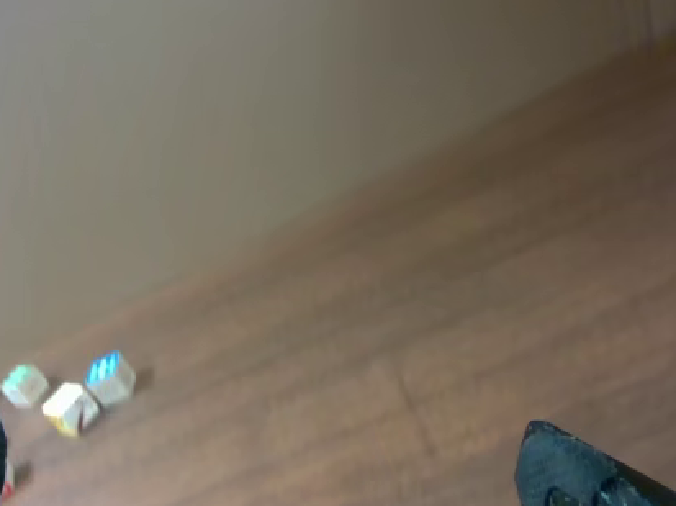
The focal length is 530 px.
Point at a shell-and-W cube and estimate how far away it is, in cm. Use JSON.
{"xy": [112, 375], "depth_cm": 46.6}
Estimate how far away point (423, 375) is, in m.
0.340
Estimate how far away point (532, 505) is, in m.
0.090
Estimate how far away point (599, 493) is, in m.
0.072
